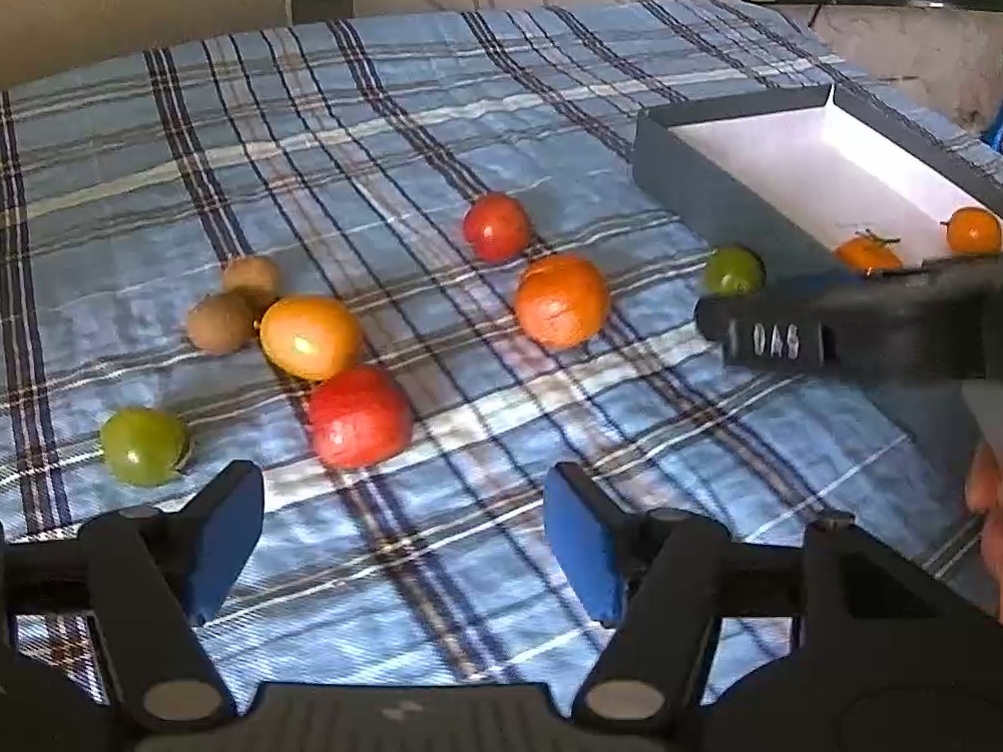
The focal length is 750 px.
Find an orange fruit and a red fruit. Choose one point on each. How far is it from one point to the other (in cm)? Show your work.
Orange fruit: pixel (309, 336), depth ≈ 27.1 cm
Red fruit: pixel (359, 414), depth ≈ 24.0 cm
Difference across the image ≈ 3.1 cm
Depth difference = 27.1 - 24.0 = 3.1 cm
Distance = √(difference across the image² + depth difference²) = √(3.1² + 3.1²) = 4.4 cm
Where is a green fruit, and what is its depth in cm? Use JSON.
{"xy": [142, 441], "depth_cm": 23.4}
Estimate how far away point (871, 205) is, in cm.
37.6
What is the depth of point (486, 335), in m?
0.302
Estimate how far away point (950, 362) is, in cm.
14.1
